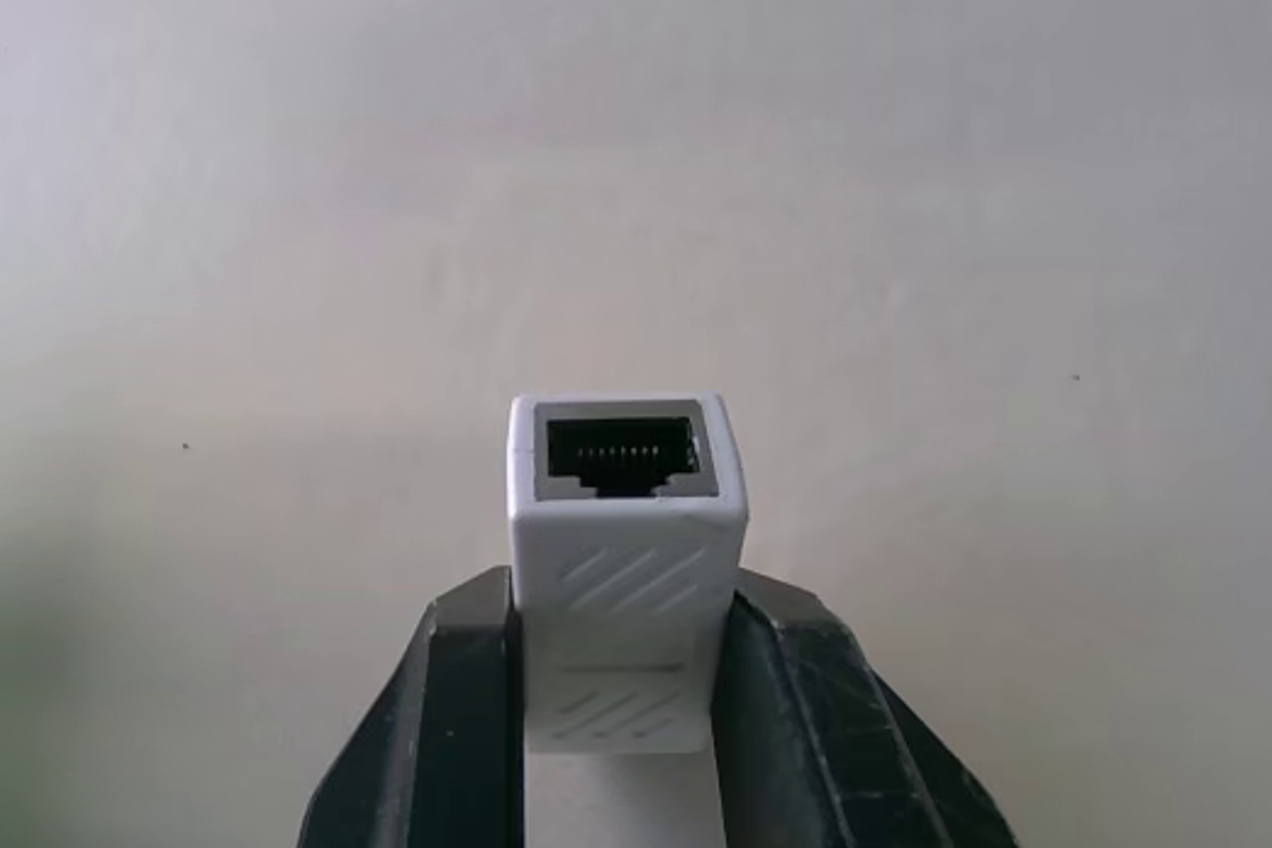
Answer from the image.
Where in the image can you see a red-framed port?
Not in the image

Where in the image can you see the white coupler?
(622, 510)

